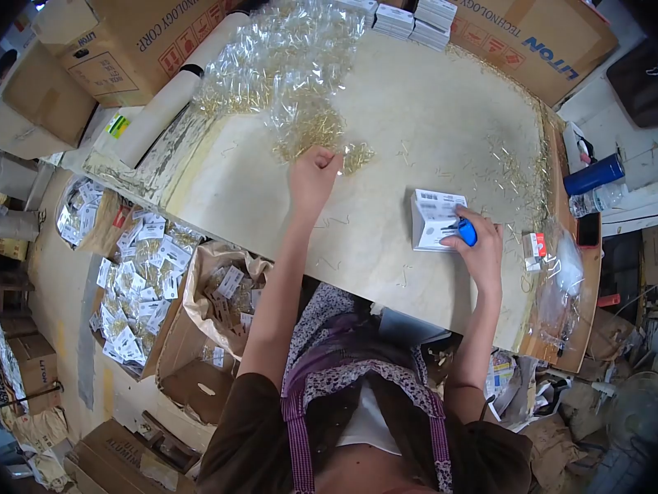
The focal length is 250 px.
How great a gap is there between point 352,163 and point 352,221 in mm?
106

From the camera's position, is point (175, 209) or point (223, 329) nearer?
point (175, 209)

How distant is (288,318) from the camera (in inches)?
13.91

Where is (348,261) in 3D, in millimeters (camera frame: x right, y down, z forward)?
(33, 24, 416)

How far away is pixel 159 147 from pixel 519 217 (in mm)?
814

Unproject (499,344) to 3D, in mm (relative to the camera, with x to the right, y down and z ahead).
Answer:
(354, 198, 404)

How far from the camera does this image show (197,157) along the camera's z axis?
1.429 ft

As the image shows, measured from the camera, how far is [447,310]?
408 millimetres

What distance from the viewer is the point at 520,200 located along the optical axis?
44.8 centimetres

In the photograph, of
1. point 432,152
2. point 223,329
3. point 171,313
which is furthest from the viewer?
point 171,313

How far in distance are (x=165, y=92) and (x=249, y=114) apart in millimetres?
219

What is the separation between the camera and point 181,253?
641 millimetres

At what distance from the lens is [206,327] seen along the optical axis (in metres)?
0.58

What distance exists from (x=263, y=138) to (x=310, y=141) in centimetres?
10.4

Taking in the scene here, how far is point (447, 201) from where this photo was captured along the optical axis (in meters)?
0.40

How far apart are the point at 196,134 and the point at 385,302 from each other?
19.83 inches

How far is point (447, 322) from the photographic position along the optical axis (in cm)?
40.7

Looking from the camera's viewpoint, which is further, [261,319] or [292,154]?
[292,154]

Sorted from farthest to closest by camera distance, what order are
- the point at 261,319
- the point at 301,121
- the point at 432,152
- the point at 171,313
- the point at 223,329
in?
the point at 171,313 → the point at 223,329 → the point at 432,152 → the point at 301,121 → the point at 261,319

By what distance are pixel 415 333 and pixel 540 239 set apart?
1.157ft

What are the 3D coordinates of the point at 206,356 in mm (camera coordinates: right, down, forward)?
(-591, 526, 1034)

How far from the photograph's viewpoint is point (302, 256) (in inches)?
14.39

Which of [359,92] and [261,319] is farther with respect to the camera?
[359,92]
